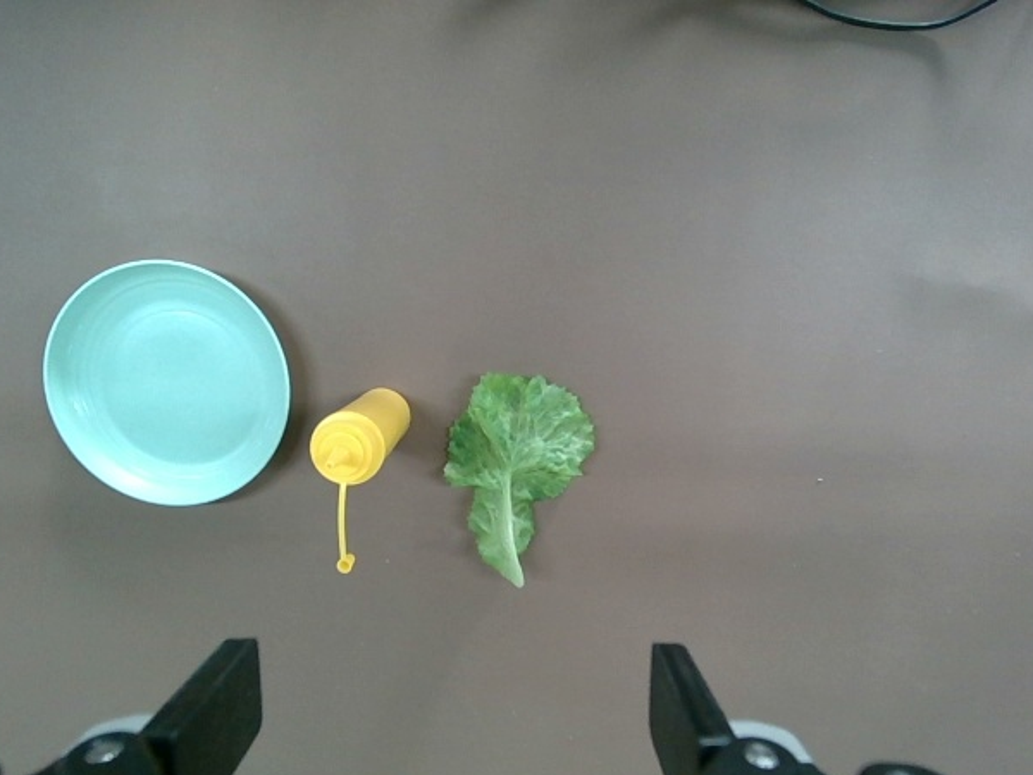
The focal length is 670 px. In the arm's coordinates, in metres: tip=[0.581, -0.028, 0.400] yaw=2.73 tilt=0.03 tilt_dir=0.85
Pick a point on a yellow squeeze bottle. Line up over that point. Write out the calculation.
Yellow squeeze bottle: pixel (353, 440)
Spot straight below the gripper: (491, 422)
Offset right in the picture ≈ -0.084 m
Offset up in the picture ≈ 0.009 m, ignoring height (the point only appears below the landing spot because of the viewpoint)
Picture right, in the arm's axes = (cos(yaw), sin(yaw)) = (cos(2.73), sin(2.73)) = (-0.916, 0.400)
Picture up, in the arm's axes = (-sin(yaw), cos(yaw)) = (-0.400, -0.916)
Move = offset right * picture right + offset up * picture up = -0.084 * (-0.916, 0.400) + 0.009 * (-0.400, -0.916) = (0.073, -0.042) m
Target = tip + move = (0.581, -0.028) + (0.073, -0.042) = (0.654, -0.070) m
Distance to move = sqrt(0.073^2 + (-0.042)^2) = 0.084 m
Lined up before the move (within 0.02 m)? 0.084 >= 0.02, so no
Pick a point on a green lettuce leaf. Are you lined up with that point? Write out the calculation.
Green lettuce leaf: pixel (522, 440)
Spot straight below the gripper: (491, 422)
Offset right in the picture ≈ 0.024 m
Offset up in the picture ≈ -0.016 m
Picture right, in the arm's axes = (cos(yaw), sin(yaw)) = (cos(2.73), sin(2.73)) = (-0.916, 0.400)
Picture up, in the arm's axes = (-sin(yaw), cos(yaw)) = (-0.400, -0.916)
Move = offset right * picture right + offset up * picture up = 0.024 * (-0.916, 0.400) + (-0.016) * (-0.400, -0.916) = (-0.016, 0.024) m
Target = tip + move = (0.581, -0.028) + (-0.016, 0.024) = (0.565, -0.004) m
Distance to move = sqrt((-0.016)^2 + 0.024^2) = 0.029 m
Lined up (within 0.02 m)? 0.029 >= 0.02, so no
